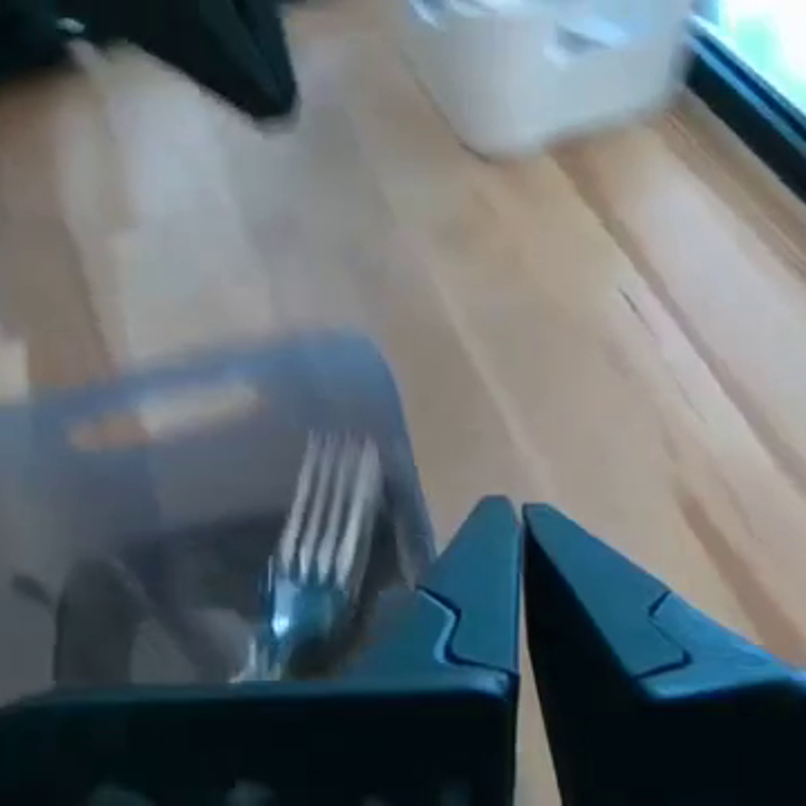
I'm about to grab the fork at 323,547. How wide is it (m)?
0.032
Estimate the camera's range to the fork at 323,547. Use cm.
24.7
